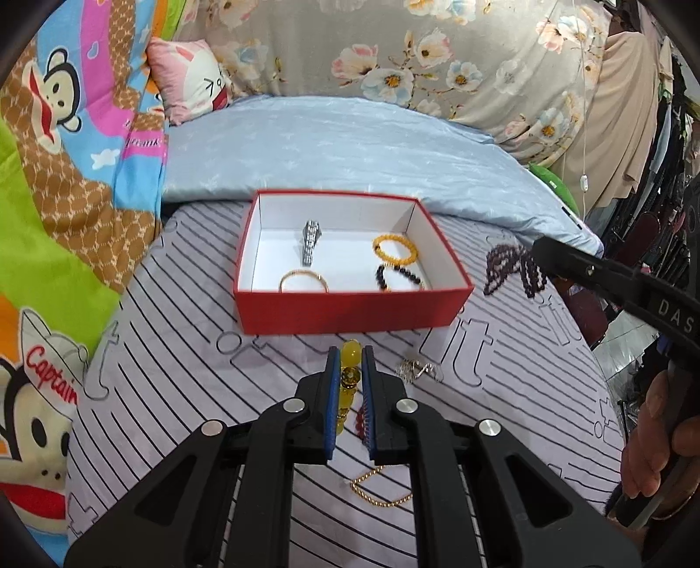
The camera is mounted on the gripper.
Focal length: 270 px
Q1. Work out how far the spot at pixel (213, 334) is from the spot at pixel (281, 225). (Unit: millimeters) No need to be exact.
A1. ~189 mm

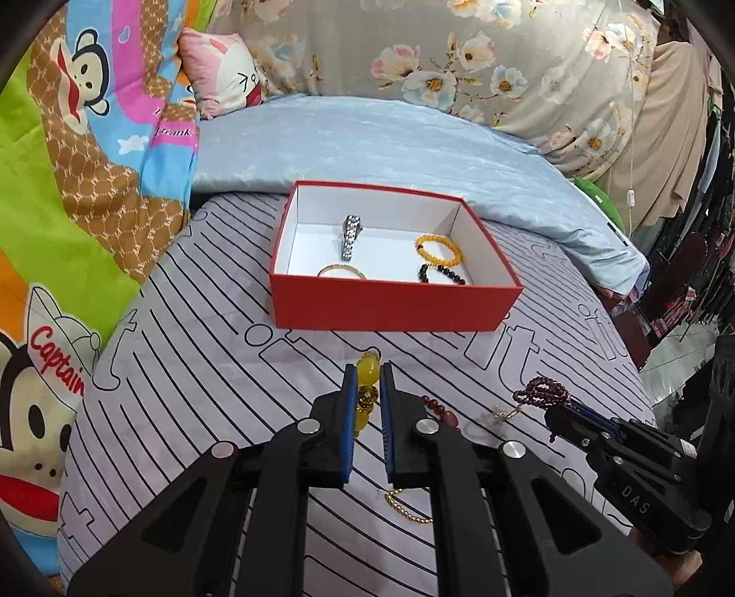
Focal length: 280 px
Q2. Work out how far the spot at pixel (195, 363) is from the spot at pixel (213, 350). (Unit: millimeters) No need to be exact.
A2. ~20 mm

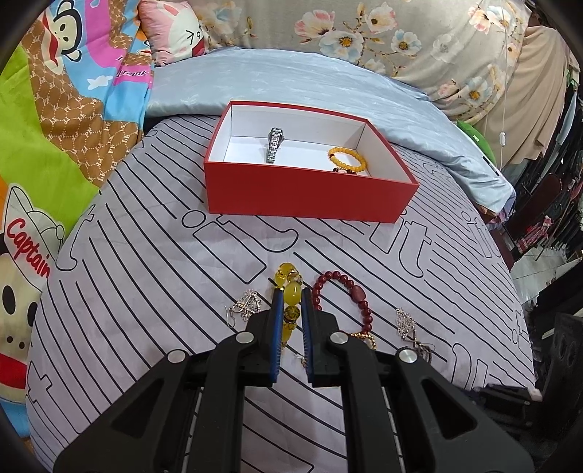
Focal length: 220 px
Q3. Work out how far the spot at pixel (348, 85) is from the spot at pixel (135, 248). (Unit: millimeters) No need to be exact.
A3. ~769 mm

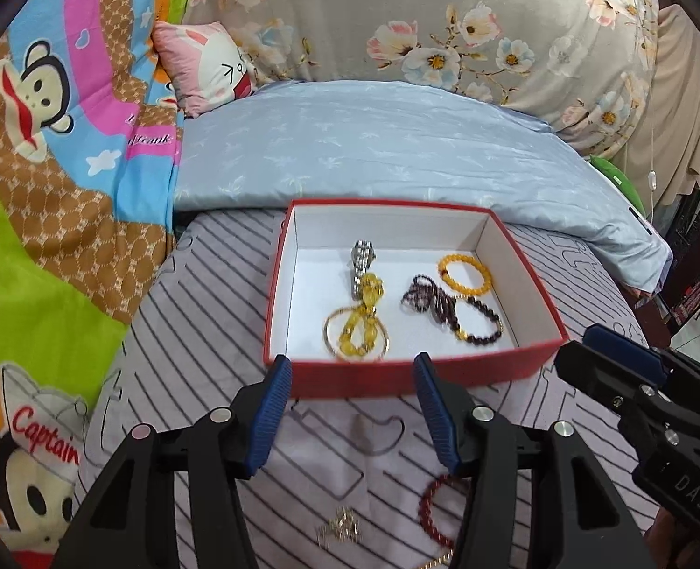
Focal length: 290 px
Q4. Work out how far the spot at pixel (336, 132) is from the spot at pixel (479, 245). (Unit: millimeters) No need to be exact.
A4. ~358 mm

